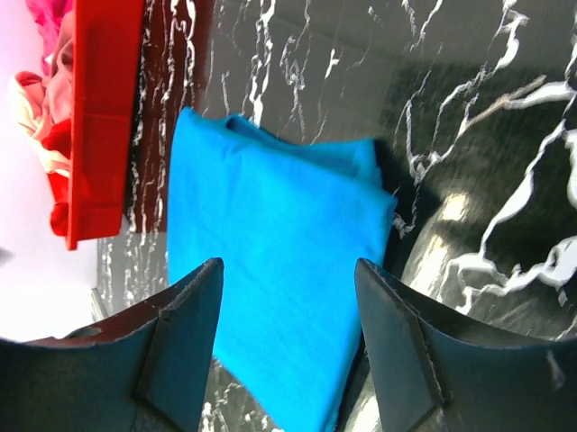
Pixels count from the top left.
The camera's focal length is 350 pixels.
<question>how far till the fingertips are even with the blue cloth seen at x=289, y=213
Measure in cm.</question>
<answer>About 6.1cm along the axis.</answer>
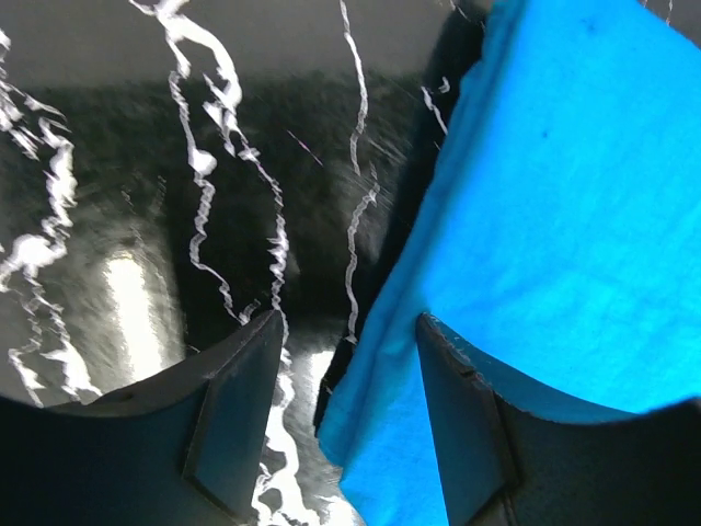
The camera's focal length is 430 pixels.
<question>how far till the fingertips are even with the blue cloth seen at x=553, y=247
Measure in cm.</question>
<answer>About 1.7cm along the axis.</answer>
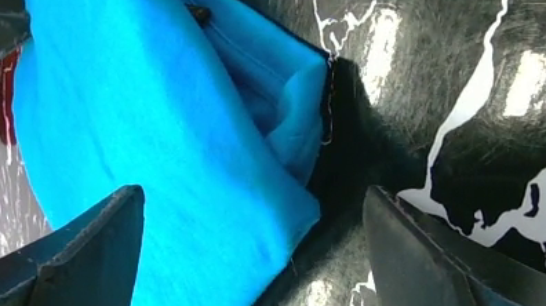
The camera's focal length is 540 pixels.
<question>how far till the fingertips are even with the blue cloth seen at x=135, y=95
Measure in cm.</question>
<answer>About 5.4cm along the axis.</answer>
